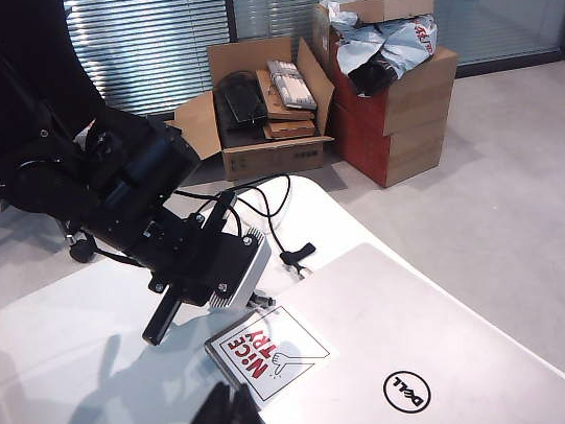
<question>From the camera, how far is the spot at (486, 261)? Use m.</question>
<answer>about 1.495 meters</answer>
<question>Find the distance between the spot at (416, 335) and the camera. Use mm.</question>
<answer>about 460 millimeters</answer>
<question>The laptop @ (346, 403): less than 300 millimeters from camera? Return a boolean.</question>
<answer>false</answer>
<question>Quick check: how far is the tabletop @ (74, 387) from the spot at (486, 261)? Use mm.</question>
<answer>about 1338 millimeters</answer>
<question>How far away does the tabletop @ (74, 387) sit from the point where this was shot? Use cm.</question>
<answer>about 45.0 centimeters</answer>
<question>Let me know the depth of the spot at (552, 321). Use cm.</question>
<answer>about 130.7 centimeters</answer>
